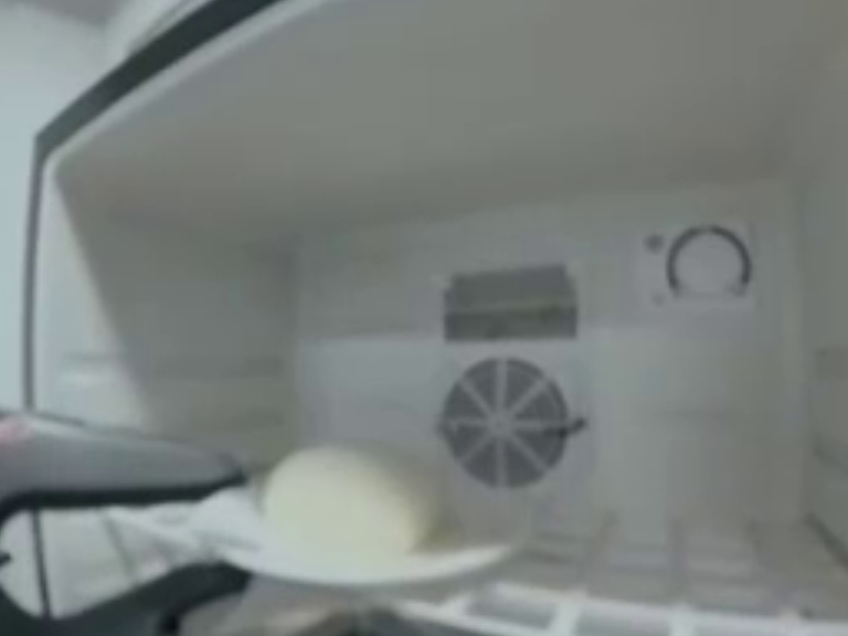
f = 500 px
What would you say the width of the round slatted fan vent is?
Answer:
7.9 centimetres
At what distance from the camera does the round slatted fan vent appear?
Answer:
29.6 centimetres
